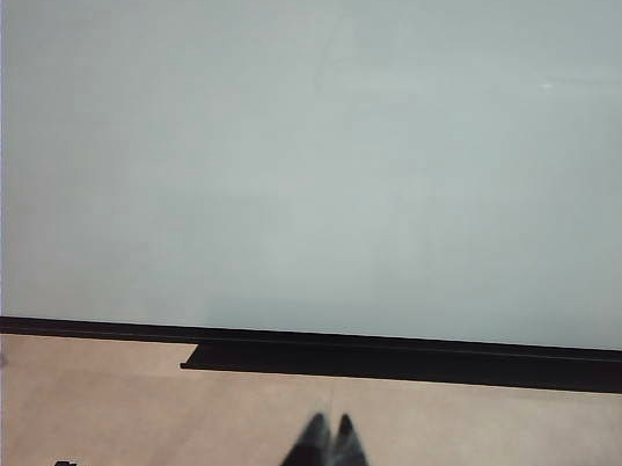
- In this image, how far are the gripper's fingertips from the whiteboard at pixel (372, 132) in centimetres? Round it.
- 45 cm
